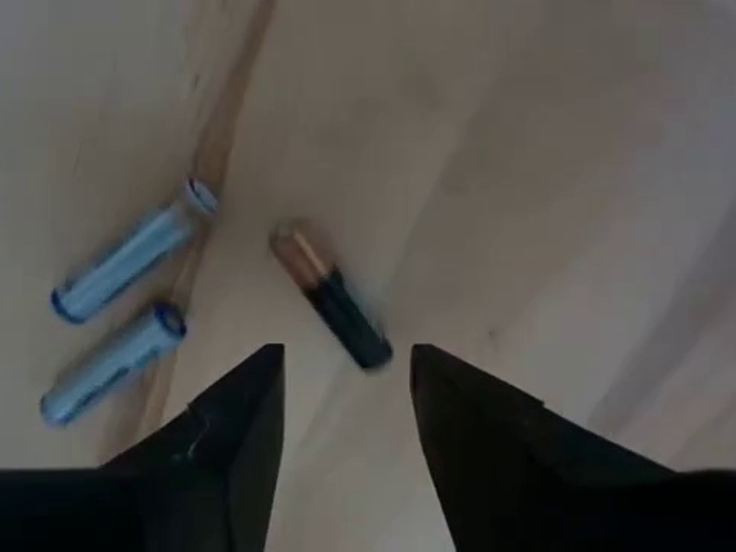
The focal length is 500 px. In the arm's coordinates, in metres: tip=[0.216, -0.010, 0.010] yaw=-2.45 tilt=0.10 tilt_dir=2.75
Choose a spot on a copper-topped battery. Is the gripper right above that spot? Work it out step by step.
Copper-topped battery: pixel (330, 295)
Going straight down, the gripper lands at: (336, 326)
Offset right in the picture ~ -0.002 m
Offset up in the picture ~ 0.008 m
Picture right, in the arm's axes = (cos(yaw), sin(yaw)) = (cos(-2.45), sin(-2.45)) = (-0.770, -0.638)
Picture up, in the arm's axes = (-sin(yaw), cos(yaw)) = (0.638, -0.770)
Move = offset right * picture right + offset up * picture up = -0.002 * (-0.770, -0.638) + 0.008 * (0.638, -0.770) = (0.007, -0.005) m
Goal = tip + move = (0.216, -0.010) + (0.007, -0.005) = (0.223, -0.015) m
Distance to move = sqrt(0.007**2 + (-0.005)**2) = 0.009 m
Lined up (within 0.02 m)? 0.009 < 0.02, so yes
